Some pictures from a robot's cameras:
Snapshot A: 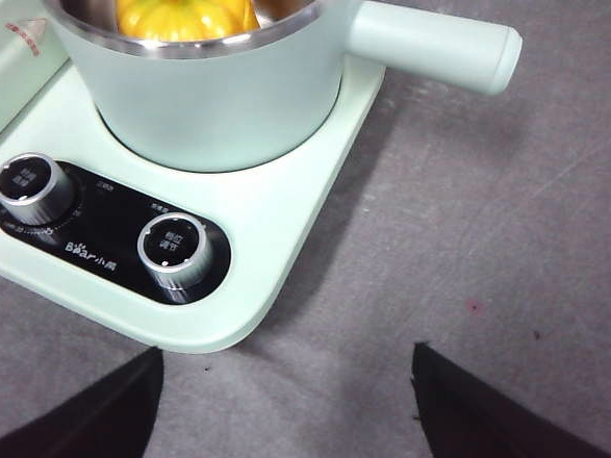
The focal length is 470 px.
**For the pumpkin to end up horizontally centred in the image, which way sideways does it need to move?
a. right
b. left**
a

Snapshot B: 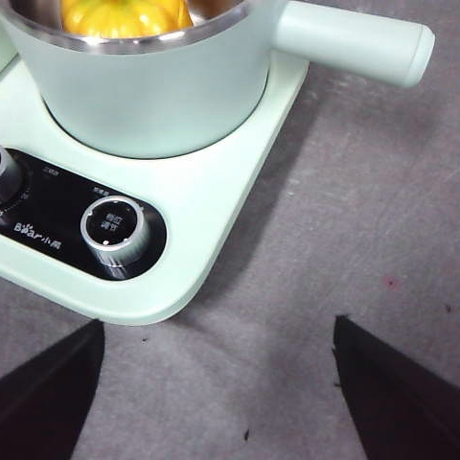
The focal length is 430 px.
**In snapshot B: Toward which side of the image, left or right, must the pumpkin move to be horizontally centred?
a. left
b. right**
b

